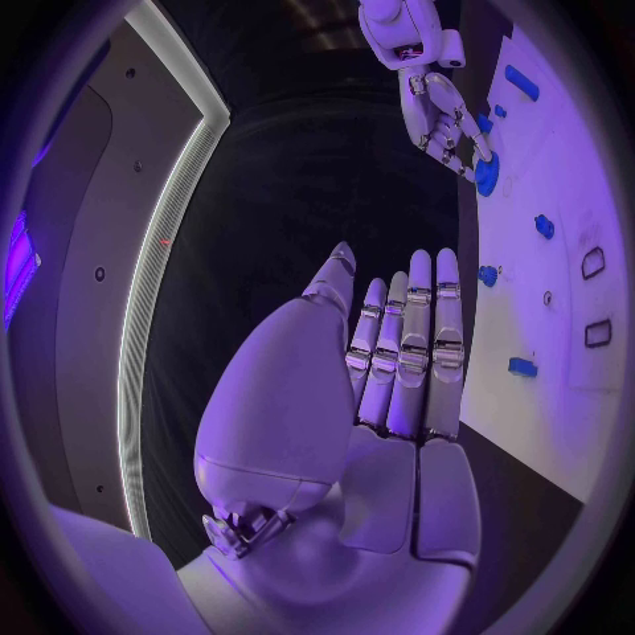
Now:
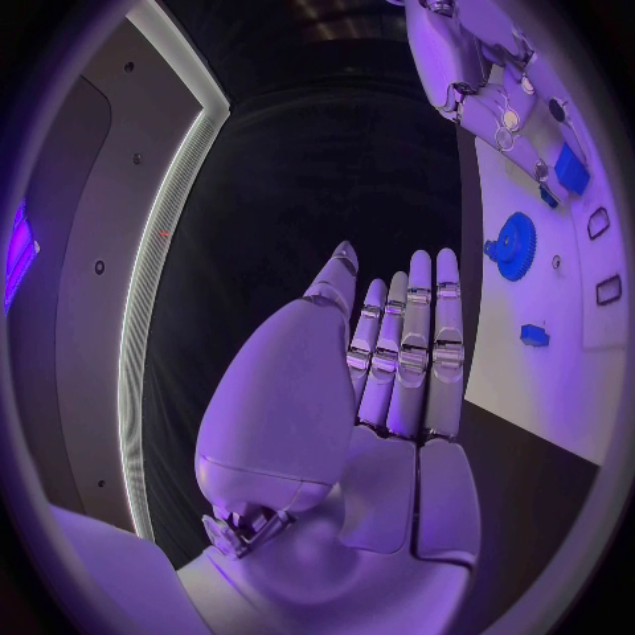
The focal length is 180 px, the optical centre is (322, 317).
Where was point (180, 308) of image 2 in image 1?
[179, 316]
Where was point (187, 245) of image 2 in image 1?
[186, 253]
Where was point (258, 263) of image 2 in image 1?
[257, 274]
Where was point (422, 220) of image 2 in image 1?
[419, 232]
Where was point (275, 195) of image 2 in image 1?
[274, 206]
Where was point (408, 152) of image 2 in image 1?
[405, 164]
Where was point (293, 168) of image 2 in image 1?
[291, 179]
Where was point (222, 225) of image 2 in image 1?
[222, 235]
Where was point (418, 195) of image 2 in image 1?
[415, 207]
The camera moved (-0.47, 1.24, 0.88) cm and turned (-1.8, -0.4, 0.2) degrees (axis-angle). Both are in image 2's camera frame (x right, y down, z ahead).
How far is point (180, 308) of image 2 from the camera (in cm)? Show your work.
Match in image 1: (179, 316)
Lens distortion: too large to triangulate
Estimated depth ≈ 82.1 cm
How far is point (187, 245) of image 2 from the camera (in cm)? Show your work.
Match in image 1: (186, 253)
Lens distortion: too large to triangulate
Estimated depth ≈ 89.2 cm
